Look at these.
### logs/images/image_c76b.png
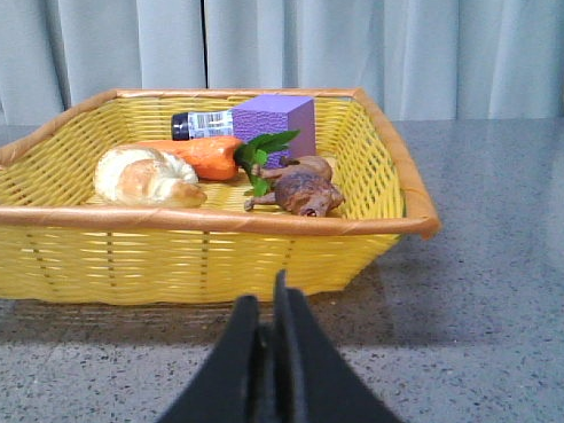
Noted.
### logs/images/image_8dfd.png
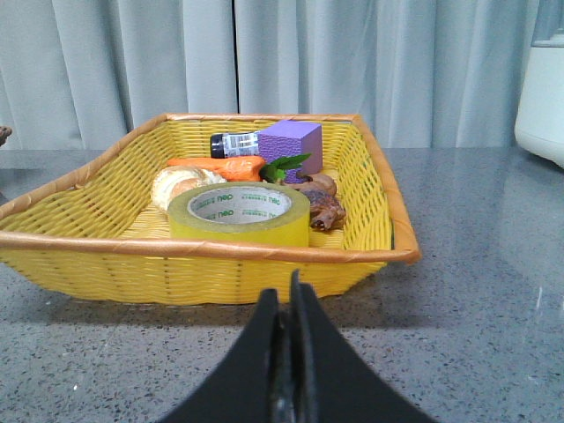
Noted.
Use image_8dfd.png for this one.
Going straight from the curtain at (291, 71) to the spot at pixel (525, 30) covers 36.9 centimeters.
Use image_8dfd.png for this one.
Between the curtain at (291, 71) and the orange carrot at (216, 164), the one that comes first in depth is the orange carrot.
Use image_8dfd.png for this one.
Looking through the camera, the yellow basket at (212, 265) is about 26.5 centimeters away.
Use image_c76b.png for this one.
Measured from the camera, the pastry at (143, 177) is 40.8 centimeters away.
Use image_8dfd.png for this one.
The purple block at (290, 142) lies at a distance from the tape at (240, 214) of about 15.7 centimeters.
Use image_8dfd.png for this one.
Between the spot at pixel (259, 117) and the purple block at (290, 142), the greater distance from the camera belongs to the spot at pixel (259, 117).
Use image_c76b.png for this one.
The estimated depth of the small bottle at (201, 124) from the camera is 55.9 centimeters.
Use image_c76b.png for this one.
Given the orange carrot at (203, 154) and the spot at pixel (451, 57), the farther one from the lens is the spot at pixel (451, 57).
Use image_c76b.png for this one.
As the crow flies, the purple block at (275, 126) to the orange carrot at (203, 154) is 7.0 centimeters.
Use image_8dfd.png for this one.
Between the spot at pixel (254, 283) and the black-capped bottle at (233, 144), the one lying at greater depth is the black-capped bottle at (233, 144).
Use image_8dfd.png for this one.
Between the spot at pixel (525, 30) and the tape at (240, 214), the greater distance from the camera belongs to the spot at pixel (525, 30).
